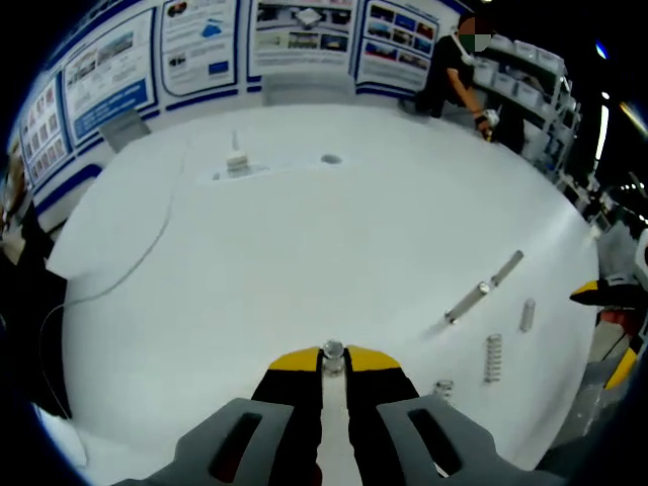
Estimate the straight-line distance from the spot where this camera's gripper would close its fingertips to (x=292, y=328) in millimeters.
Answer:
66

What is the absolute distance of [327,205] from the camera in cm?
28.6

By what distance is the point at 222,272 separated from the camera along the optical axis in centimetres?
20.1

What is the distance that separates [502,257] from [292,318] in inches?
12.33

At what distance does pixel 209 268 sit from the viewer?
202 millimetres

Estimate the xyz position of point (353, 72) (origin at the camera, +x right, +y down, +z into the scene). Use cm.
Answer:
(25.5, -169.8, 156.2)

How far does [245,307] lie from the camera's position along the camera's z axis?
180mm

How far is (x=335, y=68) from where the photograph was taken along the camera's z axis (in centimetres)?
149.2

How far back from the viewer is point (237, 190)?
29.5 centimetres

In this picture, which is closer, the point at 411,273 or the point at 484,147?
the point at 411,273

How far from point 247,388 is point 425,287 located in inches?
7.69

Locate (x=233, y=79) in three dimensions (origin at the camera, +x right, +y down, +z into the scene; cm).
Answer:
(-80.4, -143.9, 128.7)

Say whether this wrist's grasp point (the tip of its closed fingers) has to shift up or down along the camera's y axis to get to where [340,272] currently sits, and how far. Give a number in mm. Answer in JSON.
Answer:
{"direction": "up", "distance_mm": 33}

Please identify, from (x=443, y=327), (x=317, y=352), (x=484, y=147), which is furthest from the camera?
(x=484, y=147)

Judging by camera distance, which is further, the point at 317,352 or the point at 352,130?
the point at 352,130

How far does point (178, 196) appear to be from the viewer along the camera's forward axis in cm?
28.0

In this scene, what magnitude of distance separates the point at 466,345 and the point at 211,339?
239 mm

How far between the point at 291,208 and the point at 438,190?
270 millimetres

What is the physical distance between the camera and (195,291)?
183mm

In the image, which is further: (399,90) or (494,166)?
(399,90)

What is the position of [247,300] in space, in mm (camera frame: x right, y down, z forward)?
(-73, 48, 184)

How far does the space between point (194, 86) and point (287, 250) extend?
6.566 feet

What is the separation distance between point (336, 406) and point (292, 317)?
0.280 ft

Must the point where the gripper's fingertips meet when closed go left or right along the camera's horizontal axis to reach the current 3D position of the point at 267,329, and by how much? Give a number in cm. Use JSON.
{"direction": "left", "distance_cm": 5.4}

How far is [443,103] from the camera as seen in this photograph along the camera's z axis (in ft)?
3.222

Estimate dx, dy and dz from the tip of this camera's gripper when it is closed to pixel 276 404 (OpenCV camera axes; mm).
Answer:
(-21, -4, -56)

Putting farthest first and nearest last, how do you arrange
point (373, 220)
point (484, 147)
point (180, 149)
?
point (484, 147)
point (180, 149)
point (373, 220)
